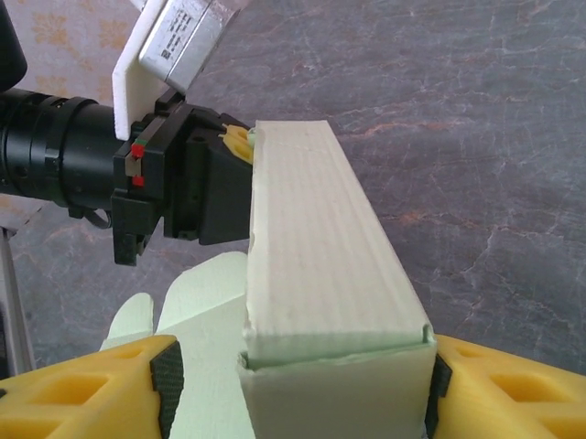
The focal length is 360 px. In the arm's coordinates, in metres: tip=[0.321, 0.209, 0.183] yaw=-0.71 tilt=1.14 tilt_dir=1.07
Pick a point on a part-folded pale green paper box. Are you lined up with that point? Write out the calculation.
Part-folded pale green paper box: pixel (336, 361)
Where the gripper would land, going straight down: (298, 351)
Gap right in the image ≈ 0.016 m
Gap up in the image ≈ -0.008 m
Image right, in the arm's axes = (cos(yaw), sin(yaw)) = (cos(-0.71), sin(-0.71)) = (0.758, -0.652)
Image up, in the arm's axes = (-sin(yaw), cos(yaw)) = (0.652, 0.758)
Move = gap right · image right + gap up · image up = 0.016 · (0.758, -0.652) + (-0.008) · (0.652, 0.758) = (0.007, -0.016) m
New position = tip + move = (0.321, 0.209) + (0.007, -0.016) = (0.328, 0.193) m
Distance to move = √(0.007² + (-0.016)²) = 0.017 m
Lined up (within 0.02 m)? 0.017 < 0.02, so yes
